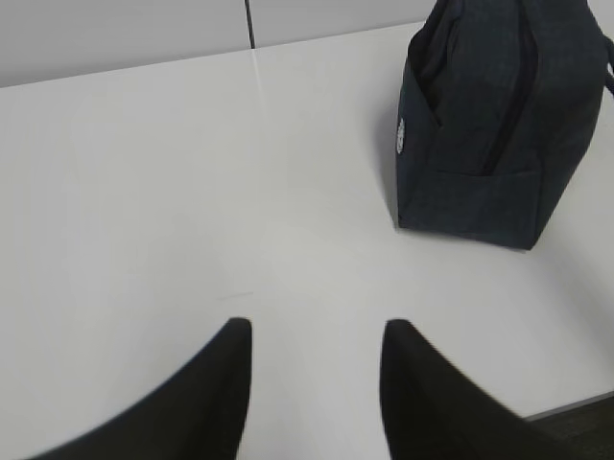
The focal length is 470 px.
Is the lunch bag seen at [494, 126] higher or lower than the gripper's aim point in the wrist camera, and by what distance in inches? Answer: Up: 0.2 in
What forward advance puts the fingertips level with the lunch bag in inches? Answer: ~10.4 in
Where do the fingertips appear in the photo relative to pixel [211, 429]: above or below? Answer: Above
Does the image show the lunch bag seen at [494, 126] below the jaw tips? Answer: No
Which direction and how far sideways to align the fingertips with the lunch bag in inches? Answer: Right: 5.5 in
